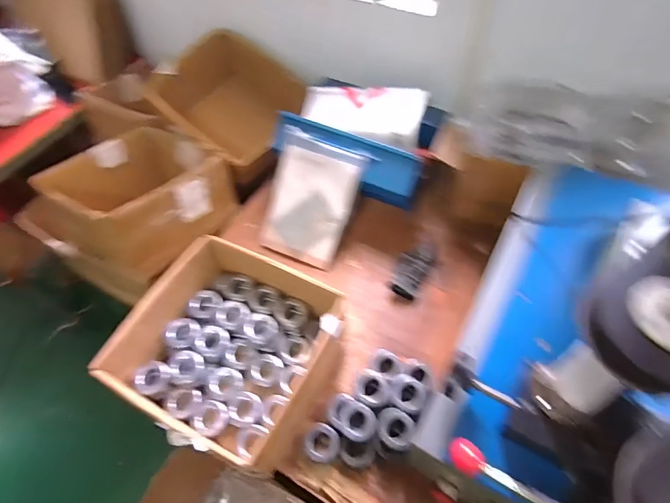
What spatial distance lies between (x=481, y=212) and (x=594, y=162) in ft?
0.746

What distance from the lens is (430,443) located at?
58.6 centimetres

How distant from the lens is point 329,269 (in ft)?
3.138

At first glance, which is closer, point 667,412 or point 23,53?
point 667,412

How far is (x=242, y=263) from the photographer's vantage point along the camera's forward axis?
84.6 centimetres

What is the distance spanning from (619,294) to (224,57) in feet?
3.615

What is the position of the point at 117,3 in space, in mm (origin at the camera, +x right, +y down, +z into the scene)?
(-696, -795, 1310)

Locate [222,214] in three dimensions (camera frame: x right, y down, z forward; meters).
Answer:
(-0.277, -0.091, 1.010)

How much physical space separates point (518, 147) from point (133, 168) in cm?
98.1

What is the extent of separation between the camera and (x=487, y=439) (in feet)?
1.799

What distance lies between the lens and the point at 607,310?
426 mm

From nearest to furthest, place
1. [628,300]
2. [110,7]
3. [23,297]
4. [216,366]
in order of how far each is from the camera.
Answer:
[628,300]
[216,366]
[110,7]
[23,297]

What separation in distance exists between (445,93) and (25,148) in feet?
4.251

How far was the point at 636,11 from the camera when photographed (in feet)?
2.208

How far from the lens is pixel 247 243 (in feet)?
3.396

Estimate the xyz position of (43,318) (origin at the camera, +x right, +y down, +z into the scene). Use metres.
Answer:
(-1.157, 0.266, 1.626)

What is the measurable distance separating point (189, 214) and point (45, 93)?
84.2 cm

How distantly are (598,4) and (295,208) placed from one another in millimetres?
686

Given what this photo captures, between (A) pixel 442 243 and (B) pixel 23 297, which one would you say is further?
(B) pixel 23 297

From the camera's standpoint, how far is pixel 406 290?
35.46 inches

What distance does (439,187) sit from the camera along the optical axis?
36.12 inches

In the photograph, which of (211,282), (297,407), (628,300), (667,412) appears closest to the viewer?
(628,300)
